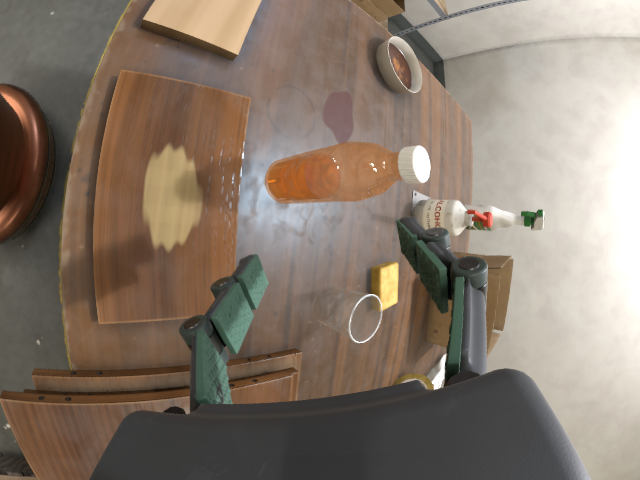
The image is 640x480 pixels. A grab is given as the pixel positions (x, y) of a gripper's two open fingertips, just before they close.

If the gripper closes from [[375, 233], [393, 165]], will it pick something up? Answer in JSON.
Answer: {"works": false, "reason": "finger_hits_object"}

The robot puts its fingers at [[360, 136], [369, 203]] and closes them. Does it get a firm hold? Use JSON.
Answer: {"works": false, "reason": "misses"}

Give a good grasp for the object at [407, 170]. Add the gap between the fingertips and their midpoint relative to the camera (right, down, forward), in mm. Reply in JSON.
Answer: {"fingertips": [[386, 136], [394, 197]], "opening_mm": 52, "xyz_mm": [60, -62, 221]}

